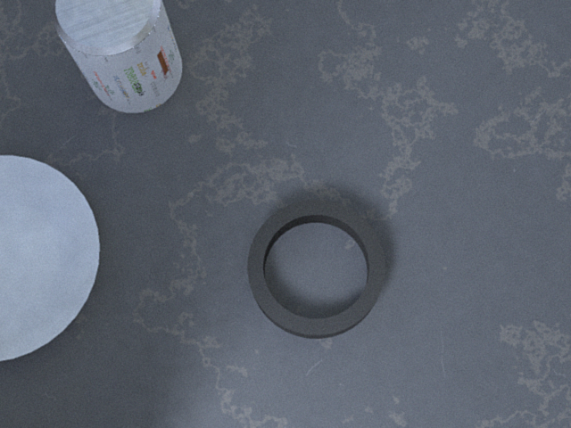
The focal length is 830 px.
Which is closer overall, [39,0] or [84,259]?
[84,259]

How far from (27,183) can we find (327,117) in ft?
0.773

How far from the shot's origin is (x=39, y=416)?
594 mm

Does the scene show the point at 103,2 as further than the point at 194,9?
No

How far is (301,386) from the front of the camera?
59.4 centimetres

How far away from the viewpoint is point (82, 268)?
606 mm

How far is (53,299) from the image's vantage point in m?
0.607

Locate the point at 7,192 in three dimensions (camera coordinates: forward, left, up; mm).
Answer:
(629, 212, 17)

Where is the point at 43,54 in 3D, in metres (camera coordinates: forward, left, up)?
(0.667, 0.195, 0.128)

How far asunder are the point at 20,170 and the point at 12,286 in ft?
0.287

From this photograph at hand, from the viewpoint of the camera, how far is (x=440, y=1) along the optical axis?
0.670 m

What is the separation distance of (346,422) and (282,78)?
269 millimetres

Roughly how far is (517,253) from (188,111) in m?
0.274

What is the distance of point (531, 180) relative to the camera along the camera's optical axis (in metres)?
0.630

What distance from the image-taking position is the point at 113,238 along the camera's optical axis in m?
0.626

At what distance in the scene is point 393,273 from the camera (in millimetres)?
614
